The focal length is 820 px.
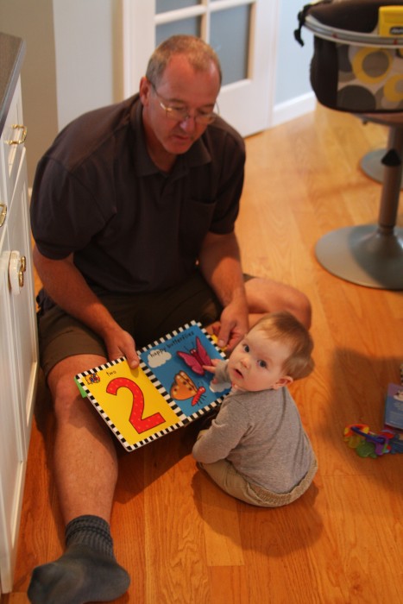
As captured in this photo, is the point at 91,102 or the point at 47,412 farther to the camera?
the point at 91,102

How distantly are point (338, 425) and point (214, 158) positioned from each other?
75 cm

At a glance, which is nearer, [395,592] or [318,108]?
[395,592]

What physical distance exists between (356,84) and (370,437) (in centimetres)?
98

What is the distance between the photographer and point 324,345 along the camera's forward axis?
2.40 metres

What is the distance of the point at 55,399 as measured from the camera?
1908 millimetres

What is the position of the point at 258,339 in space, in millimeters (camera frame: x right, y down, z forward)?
(117, 77, 1687)

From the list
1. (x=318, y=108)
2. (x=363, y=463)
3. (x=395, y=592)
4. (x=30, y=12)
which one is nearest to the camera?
(x=395, y=592)

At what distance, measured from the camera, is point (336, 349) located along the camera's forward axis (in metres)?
2.38

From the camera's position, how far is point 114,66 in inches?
113

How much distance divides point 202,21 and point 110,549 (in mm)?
2275

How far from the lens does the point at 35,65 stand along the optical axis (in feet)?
8.75

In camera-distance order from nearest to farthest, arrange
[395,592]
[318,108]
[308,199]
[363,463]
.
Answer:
1. [395,592]
2. [363,463]
3. [308,199]
4. [318,108]

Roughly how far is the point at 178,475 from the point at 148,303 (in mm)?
459

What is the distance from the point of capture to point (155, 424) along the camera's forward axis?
1.87 meters

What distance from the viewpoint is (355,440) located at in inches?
80.0

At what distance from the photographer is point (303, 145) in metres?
3.62

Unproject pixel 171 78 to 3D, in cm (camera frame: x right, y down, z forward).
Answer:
(-7, -49, 181)

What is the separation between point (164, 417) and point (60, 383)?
0.26 metres

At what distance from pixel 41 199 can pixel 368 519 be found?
1.05 meters

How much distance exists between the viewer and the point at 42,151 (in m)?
2.83

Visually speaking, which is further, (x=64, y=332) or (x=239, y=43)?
(x=239, y=43)

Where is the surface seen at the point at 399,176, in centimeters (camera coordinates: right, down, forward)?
(64, -41, 266)
